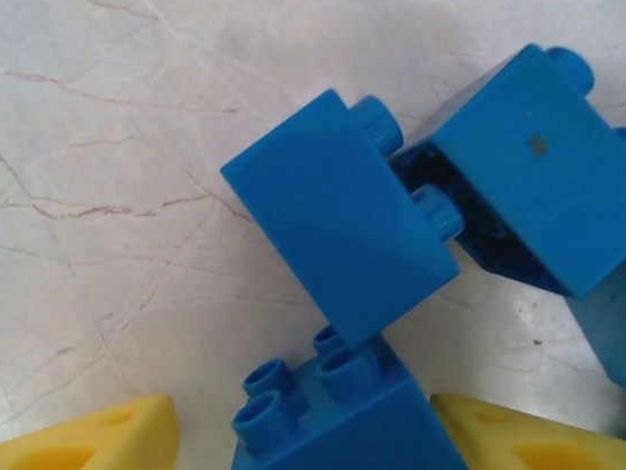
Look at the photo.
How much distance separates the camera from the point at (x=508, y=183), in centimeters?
The camera is 6.2 centimeters from the point at (x=508, y=183).

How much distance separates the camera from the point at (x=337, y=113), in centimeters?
The camera is 6.0 centimeters from the point at (x=337, y=113).

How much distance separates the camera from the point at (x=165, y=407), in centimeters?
The camera is 8.5 centimeters from the point at (x=165, y=407).

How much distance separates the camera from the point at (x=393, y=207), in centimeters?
The camera is 6.1 centimeters from the point at (x=393, y=207).

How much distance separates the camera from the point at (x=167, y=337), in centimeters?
The camera is 9.2 centimeters from the point at (x=167, y=337).

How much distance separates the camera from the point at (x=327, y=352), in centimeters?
The camera is 8.0 centimeters from the point at (x=327, y=352).

